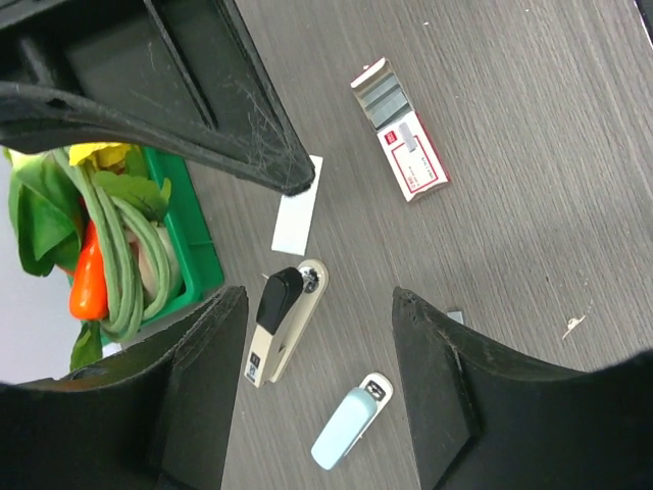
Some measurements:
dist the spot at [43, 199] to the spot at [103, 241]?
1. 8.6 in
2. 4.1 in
2.
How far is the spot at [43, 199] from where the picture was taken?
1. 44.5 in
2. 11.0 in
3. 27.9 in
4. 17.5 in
4.
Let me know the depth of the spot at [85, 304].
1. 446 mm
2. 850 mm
1.
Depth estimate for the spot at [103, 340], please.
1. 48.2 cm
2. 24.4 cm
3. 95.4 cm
1.
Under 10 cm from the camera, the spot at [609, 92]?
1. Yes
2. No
2.
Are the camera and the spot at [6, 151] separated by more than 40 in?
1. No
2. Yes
1.
